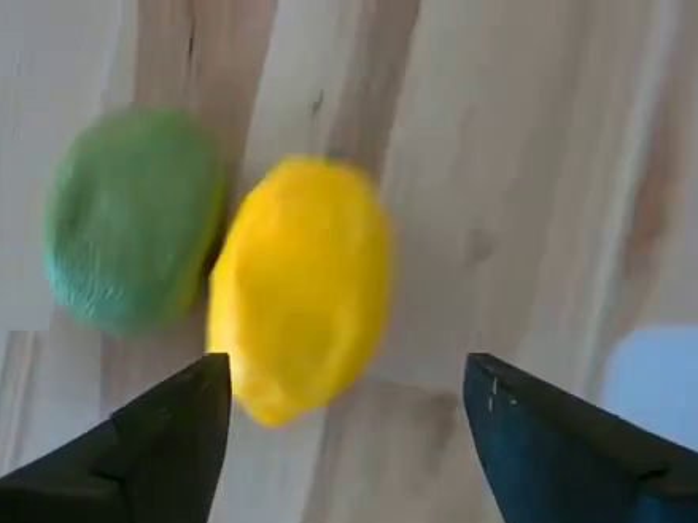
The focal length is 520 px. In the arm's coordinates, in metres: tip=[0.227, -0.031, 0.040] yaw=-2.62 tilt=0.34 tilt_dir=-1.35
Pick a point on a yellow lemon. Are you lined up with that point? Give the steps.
Yellow lemon: pixel (302, 286)
Spot straight below the gripper: (341, 367)
Error right in the image: about -0.010 m
Error up in the image: about 0.019 m
Image right, in the arm's axes = (cos(yaw), sin(yaw)) = (cos(-2.62), sin(-2.62)) = (-0.867, -0.498)
Image up, in the arm's axes = (-sin(yaw), cos(yaw)) = (0.498, -0.867)
Move = error right * image right + error up * image up = -0.010 * (-0.867, -0.498) + 0.019 * (0.498, -0.867) = (0.018, -0.011) m
Target = tip + move = (0.227, -0.031) + (0.018, -0.011) = (0.245, -0.042) m
Distance to move = sqrt(0.018^2 + (-0.011)^2) = 0.021 m
Lined up (within 0.02 m)? 0.021 >= 0.02, so no
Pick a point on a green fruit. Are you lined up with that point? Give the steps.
Green fruit: pixel (134, 215)
Spot straight below the gripper: (341, 367)
Error right in the image: about -0.049 m
Error up in the image: about 0.036 m
Image right, in the arm's axes = (cos(yaw), sin(yaw)) = (cos(-2.62), sin(-2.62)) = (-0.867, -0.498)
Image up, in the arm's axes = (-sin(yaw), cos(yaw)) = (0.498, -0.867)
Move = error right * image right + error up * image up = -0.049 * (-0.867, -0.498) + 0.036 * (0.498, -0.867) = (0.060, -0.007) m
Target = tip + move = (0.227, -0.031) + (0.060, -0.007) = (0.287, -0.038) m
Distance to move = sqrt(0.060^2 + (-0.007)^2) = 0.060 m
Lined up (within 0.02 m)? 0.060 >= 0.02, so no
